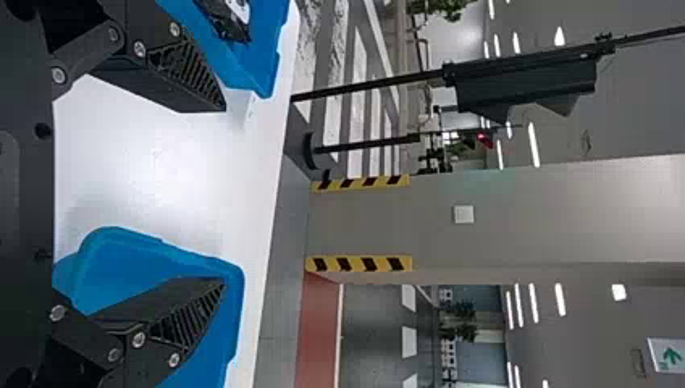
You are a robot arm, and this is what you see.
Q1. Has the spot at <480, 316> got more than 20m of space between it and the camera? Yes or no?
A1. no

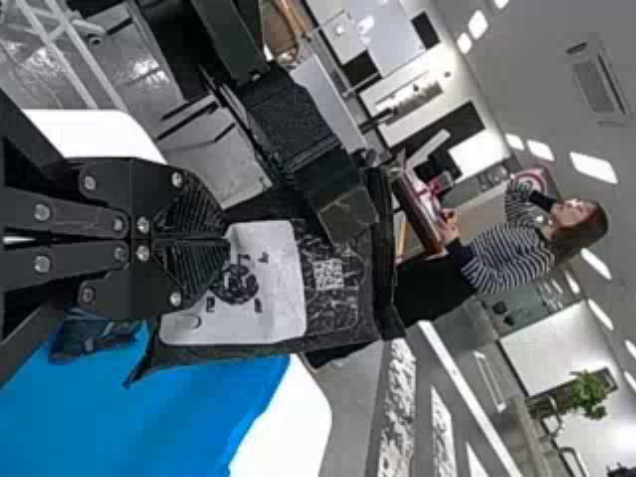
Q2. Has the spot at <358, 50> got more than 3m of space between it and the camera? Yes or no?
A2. yes

